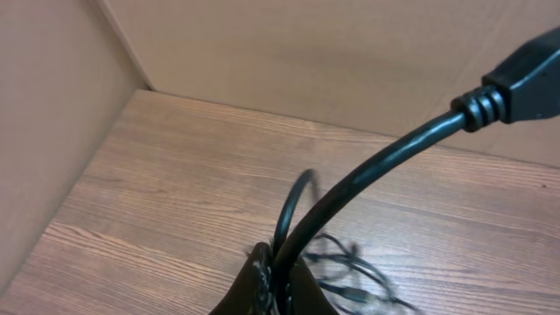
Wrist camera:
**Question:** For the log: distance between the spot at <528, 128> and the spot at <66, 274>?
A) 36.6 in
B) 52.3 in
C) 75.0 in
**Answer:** A

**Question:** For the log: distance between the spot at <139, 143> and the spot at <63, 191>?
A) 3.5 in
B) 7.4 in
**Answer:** B

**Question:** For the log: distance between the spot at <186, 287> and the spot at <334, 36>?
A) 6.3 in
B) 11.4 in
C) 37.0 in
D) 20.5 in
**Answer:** D

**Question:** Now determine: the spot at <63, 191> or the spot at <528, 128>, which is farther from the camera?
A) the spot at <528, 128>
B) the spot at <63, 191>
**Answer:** B

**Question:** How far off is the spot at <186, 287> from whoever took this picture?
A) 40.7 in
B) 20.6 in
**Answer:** B

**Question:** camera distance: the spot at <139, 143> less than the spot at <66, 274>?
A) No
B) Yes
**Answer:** A

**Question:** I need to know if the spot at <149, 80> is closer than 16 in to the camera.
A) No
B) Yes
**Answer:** A

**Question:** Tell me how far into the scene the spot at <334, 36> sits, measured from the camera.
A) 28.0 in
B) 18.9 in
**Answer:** B

